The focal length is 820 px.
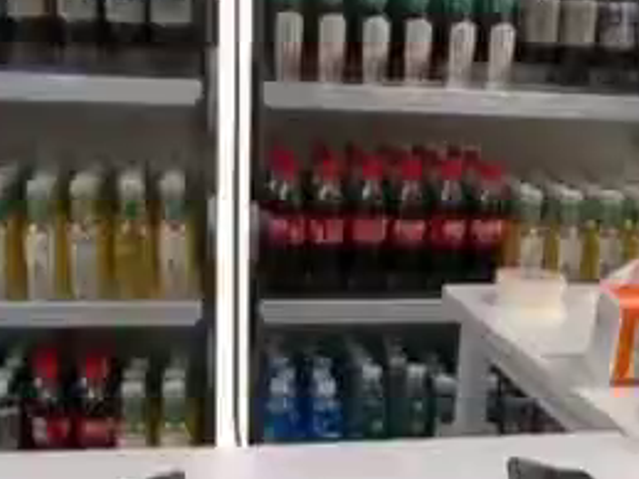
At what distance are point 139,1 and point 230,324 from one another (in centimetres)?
53.3

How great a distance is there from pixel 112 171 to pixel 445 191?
0.583 m

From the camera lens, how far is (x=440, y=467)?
0.617m

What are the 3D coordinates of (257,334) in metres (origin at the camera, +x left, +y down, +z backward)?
(0.099, 0.154, -1.312)

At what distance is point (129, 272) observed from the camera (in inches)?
53.62

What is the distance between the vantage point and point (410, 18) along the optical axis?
139.3 centimetres

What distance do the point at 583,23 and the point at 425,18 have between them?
0.276m

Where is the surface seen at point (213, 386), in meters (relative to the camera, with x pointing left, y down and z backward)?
(0.169, 0.235, -1.295)

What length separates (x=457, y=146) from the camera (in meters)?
1.671

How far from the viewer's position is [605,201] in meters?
1.472

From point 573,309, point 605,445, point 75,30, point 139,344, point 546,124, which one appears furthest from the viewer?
point 546,124

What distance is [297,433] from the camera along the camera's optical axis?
4.647 ft

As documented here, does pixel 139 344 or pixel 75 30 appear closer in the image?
pixel 75 30

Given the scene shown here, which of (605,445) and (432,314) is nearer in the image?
(605,445)

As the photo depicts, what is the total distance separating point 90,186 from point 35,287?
0.614ft

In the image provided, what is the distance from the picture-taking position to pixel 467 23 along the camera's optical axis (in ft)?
4.577

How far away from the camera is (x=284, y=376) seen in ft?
4.786

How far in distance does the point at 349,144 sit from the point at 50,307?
66.7cm

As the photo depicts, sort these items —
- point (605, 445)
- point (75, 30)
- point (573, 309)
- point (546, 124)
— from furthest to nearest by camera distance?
point (546, 124), point (75, 30), point (573, 309), point (605, 445)

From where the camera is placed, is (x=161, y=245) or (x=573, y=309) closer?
(x=573, y=309)

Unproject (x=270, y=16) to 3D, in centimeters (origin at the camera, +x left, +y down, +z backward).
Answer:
(7.8, -35.6, -135.2)

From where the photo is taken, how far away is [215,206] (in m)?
1.237

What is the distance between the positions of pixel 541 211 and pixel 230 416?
0.652 m
